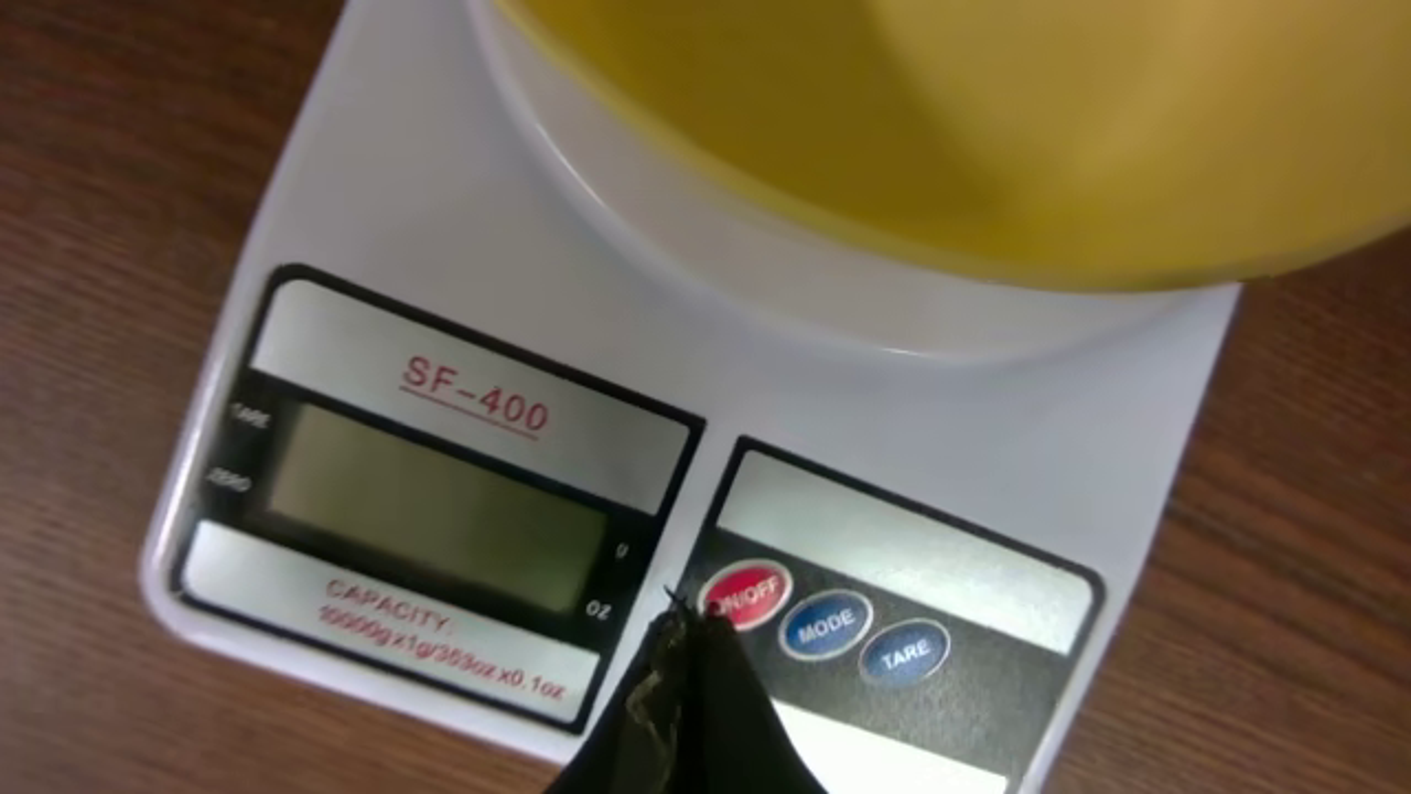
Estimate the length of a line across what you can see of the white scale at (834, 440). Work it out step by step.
True size ~ 15.0 cm
Opposite edges: (234, 282), (1116, 619)
Apparent size = sqrt((1116 - 234)**2 + (619 - 282)**2) = 944 px
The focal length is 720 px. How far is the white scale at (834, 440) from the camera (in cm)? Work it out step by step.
Depth = focal length * true size / apparent size = 720 * 15.0 / 944 = 11.4 cm
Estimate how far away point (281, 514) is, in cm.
10.9
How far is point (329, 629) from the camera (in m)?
0.11
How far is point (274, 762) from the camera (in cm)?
12.5
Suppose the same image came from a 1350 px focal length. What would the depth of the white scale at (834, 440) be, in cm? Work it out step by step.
Depth = focal length * true size / apparent size = 1350 * 15.0 / 944 = 21.5 cm
